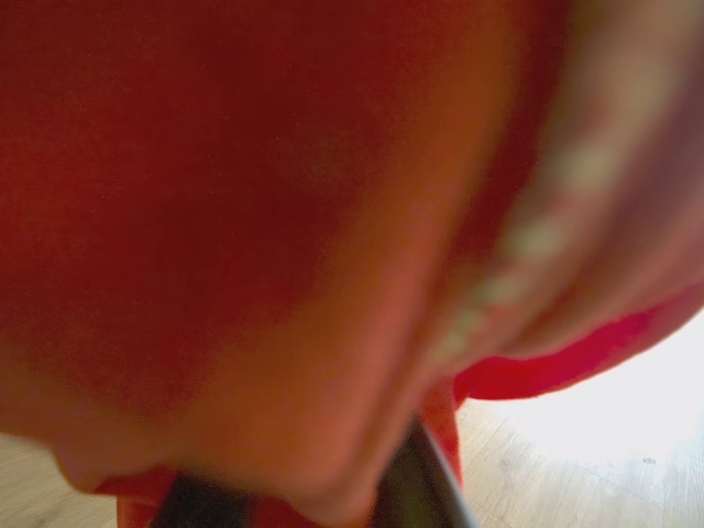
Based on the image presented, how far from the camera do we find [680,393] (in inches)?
52.46

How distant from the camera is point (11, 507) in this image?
0.535m

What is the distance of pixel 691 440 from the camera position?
108.3 cm

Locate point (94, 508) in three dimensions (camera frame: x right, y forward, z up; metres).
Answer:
(-0.432, 0.557, -0.415)

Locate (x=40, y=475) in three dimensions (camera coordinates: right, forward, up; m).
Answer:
(-0.577, 0.600, -0.396)

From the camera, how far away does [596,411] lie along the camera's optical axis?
114.0 centimetres

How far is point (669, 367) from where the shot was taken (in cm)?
150.5

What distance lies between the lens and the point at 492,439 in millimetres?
942

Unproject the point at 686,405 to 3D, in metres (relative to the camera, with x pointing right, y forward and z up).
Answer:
(1.083, 1.256, -0.458)

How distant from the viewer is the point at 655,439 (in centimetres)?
106.0

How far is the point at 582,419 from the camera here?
1089mm

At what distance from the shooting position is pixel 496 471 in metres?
0.845
